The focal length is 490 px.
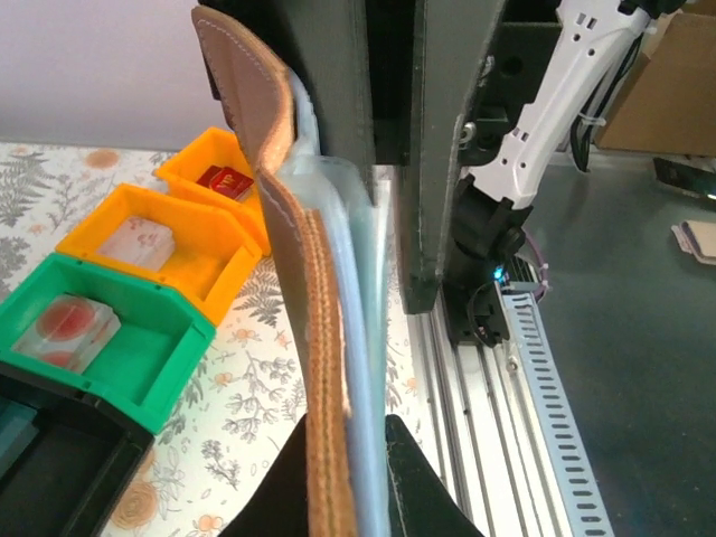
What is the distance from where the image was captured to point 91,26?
0.658 meters

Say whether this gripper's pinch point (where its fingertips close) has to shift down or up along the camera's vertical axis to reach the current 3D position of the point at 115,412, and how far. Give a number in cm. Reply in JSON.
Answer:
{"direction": "down", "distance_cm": 8.6}

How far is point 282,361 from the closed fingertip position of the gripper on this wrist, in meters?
0.438

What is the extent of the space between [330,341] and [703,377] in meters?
0.648

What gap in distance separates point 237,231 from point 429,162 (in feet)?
1.570

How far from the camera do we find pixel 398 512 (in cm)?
6.1

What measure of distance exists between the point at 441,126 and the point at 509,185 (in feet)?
1.349

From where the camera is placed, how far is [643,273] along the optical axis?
66.7 cm

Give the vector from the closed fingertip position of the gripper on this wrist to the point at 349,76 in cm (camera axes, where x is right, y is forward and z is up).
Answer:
(-0.1, 0.3, 7.3)

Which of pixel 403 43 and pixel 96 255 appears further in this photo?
pixel 96 255

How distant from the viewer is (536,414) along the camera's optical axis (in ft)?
1.677

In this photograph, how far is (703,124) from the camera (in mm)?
834

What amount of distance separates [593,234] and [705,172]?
28.9 centimetres

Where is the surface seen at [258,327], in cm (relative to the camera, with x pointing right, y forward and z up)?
(-11.2, 54.7, -6.6)

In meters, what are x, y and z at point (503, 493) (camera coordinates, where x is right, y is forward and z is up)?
(0.136, 0.455, -0.211)

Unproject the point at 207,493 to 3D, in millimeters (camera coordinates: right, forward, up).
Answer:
(-134, 426, -201)

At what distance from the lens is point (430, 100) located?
0.098 meters

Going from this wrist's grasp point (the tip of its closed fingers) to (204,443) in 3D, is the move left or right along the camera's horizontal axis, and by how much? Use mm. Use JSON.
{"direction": "left", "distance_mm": 145}

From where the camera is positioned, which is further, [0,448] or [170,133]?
[170,133]

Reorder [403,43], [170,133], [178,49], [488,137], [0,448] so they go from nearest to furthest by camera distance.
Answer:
[403,43]
[488,137]
[0,448]
[178,49]
[170,133]

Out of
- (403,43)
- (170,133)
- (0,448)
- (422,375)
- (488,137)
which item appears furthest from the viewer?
(170,133)

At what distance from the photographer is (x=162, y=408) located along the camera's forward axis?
1.428 feet

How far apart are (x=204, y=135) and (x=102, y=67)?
223mm

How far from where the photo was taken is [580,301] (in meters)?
0.620

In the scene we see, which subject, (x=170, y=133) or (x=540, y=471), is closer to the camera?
(x=540, y=471)

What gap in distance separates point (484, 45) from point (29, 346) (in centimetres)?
50.2

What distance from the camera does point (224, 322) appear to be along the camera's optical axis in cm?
54.4
